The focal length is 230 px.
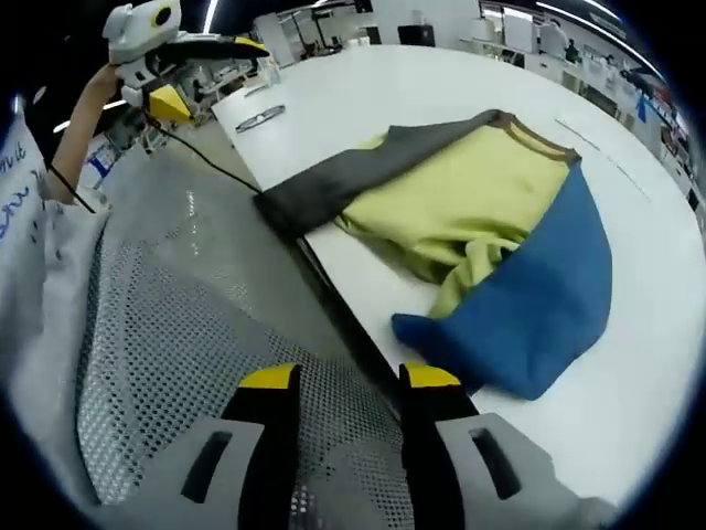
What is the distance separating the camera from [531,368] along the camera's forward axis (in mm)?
109

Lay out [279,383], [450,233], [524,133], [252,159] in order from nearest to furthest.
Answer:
[279,383] → [450,233] → [524,133] → [252,159]

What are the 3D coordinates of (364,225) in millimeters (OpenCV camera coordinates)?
(13, -35, 204)

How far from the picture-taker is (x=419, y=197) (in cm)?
21.6

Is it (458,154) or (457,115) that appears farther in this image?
(457,115)

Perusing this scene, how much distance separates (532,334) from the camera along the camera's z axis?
0.112 meters

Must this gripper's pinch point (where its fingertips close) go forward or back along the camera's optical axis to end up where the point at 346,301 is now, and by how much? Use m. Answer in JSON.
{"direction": "forward", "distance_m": 0.058}

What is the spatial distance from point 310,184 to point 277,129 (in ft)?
0.909

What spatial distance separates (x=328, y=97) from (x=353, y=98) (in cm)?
8.4

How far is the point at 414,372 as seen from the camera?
9.3 cm

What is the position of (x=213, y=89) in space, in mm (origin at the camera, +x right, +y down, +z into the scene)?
(-3028, -3889, 3405)

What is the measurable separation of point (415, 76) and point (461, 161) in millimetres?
446

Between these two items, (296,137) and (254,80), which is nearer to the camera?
(296,137)

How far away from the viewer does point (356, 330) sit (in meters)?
0.183

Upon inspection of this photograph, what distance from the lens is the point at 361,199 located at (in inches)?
8.83

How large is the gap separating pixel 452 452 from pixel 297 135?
17.73 inches

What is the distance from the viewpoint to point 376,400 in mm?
152

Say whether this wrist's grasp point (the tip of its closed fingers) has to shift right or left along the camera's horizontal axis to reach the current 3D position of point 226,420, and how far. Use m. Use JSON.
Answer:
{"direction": "left", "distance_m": 0.053}

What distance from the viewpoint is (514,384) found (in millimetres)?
108

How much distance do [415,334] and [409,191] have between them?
147 mm

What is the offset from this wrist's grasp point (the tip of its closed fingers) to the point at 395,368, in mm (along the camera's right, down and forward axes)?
(21, 17, 23)

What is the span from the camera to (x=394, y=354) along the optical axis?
156mm

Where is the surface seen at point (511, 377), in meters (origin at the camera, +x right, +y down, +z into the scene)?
(0.102, 0.071, 0.109)

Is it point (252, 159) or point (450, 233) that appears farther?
point (252, 159)

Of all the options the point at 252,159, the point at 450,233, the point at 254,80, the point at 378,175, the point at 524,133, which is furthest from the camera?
the point at 254,80

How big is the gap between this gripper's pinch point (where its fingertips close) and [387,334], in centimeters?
4.1

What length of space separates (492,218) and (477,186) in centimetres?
7.8
